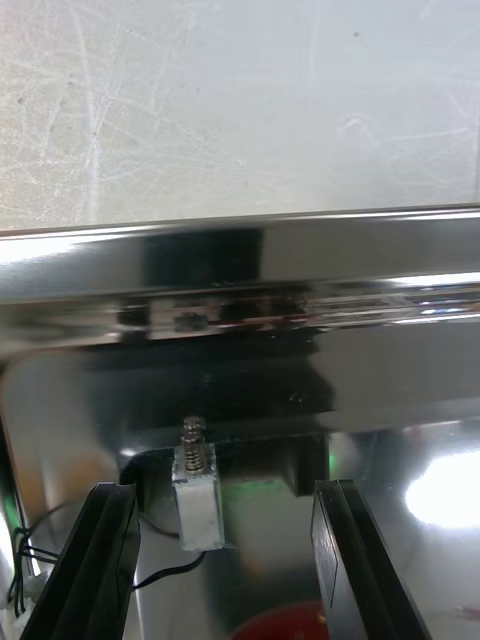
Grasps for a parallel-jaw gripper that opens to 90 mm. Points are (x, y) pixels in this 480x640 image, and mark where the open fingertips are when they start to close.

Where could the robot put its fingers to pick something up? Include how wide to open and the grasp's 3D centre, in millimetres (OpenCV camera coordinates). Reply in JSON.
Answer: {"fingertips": [[135, 490], [261, 478]], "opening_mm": 34, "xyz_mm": [-8, 47, 106]}

